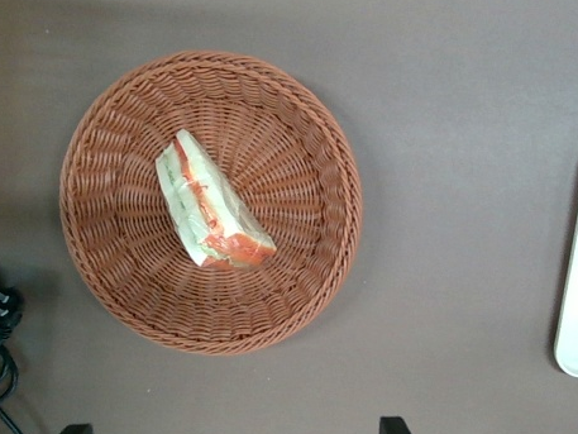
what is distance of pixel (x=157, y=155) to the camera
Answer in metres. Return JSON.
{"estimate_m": 0.512}
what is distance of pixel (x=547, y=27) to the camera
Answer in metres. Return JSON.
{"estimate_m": 0.492}
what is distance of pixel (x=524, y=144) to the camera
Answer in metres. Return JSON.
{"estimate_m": 0.507}
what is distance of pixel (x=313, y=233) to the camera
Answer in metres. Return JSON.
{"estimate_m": 0.518}
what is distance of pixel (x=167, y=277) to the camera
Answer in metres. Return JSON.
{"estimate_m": 0.533}
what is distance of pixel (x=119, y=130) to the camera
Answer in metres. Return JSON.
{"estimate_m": 0.499}
